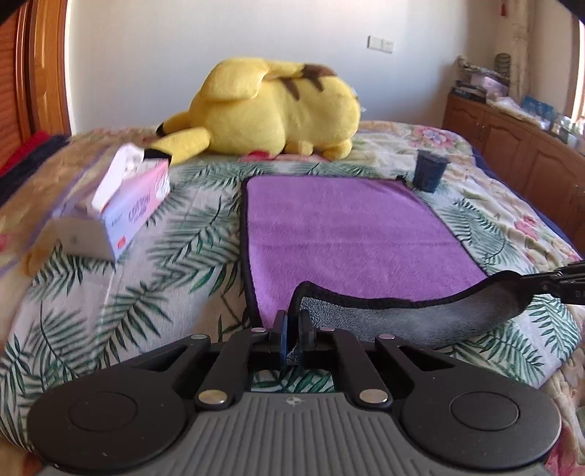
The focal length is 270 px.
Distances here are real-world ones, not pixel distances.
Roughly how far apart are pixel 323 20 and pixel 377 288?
5.276 feet

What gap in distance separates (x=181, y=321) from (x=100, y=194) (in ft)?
0.487

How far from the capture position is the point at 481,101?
120.6 centimetres

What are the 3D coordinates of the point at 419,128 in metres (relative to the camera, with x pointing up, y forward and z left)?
(0.478, 0.881, -0.471)

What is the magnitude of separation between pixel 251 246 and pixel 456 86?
199.2 cm

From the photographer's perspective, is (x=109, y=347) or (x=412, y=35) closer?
(x=109, y=347)

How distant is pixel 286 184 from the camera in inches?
15.64

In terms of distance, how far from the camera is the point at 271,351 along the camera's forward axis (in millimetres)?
93

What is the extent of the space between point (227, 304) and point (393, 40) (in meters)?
1.794

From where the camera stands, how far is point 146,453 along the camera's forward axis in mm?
36

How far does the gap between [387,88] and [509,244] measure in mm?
1495

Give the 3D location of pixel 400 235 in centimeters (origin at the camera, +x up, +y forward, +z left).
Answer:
(2.2, 32.0, -12.9)

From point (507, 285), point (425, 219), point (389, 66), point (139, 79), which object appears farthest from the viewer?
point (389, 66)

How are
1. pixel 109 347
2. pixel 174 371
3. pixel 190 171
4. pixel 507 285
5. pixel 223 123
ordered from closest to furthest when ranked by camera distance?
pixel 174 371 → pixel 109 347 → pixel 507 285 → pixel 190 171 → pixel 223 123

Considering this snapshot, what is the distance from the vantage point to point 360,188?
16.48 inches

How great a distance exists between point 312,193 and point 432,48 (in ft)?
5.726

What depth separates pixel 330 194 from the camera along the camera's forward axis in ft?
1.270

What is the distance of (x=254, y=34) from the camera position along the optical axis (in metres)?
1.125

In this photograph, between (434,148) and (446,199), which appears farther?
(434,148)

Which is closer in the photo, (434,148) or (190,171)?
(190,171)

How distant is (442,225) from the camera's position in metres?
0.358

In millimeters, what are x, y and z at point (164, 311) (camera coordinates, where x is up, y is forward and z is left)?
(-47, 201, 108)

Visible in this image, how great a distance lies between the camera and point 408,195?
420mm
